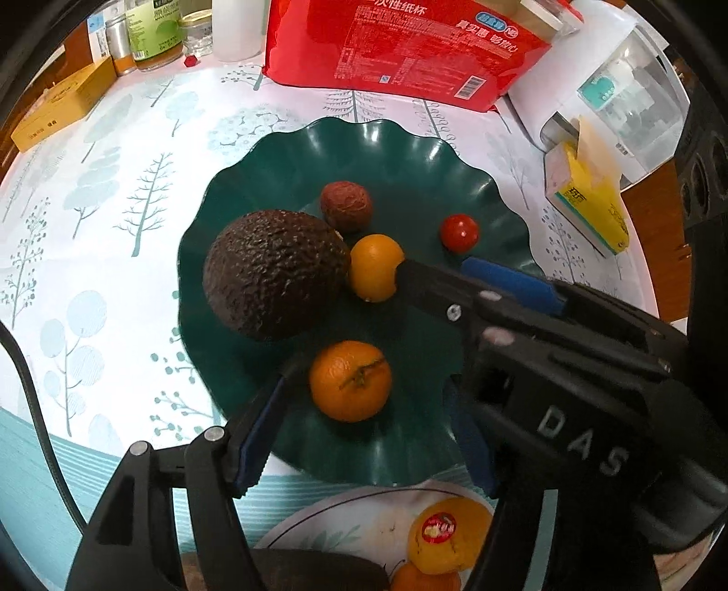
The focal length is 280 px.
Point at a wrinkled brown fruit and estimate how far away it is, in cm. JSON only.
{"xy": [347, 206], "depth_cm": 14.7}
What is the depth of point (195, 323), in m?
0.120
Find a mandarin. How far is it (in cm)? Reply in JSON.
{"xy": [351, 381], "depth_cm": 11.8}
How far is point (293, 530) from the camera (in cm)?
12.4
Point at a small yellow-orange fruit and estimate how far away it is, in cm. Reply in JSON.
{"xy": [376, 266], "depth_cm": 13.8}
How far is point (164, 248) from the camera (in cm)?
14.5
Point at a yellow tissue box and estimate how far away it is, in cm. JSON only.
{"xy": [587, 196], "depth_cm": 21.7}
